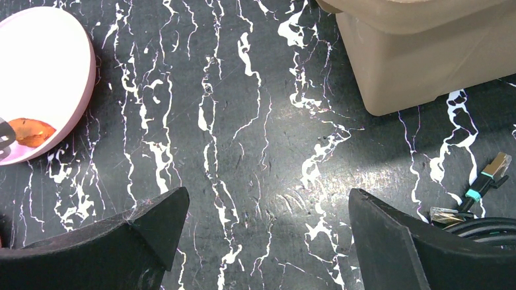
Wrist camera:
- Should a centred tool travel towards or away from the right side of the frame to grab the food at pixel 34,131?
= away from
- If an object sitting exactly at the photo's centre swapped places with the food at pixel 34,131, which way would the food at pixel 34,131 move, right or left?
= right
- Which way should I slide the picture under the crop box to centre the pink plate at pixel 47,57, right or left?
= right
